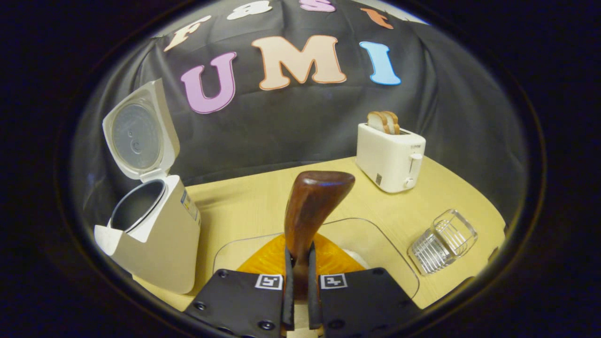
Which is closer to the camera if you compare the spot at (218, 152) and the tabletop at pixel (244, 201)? The tabletop at pixel (244, 201)
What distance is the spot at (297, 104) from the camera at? Approx. 21.9 inches
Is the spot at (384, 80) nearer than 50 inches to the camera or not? Yes
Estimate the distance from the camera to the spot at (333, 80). Approx. 20.0 inches
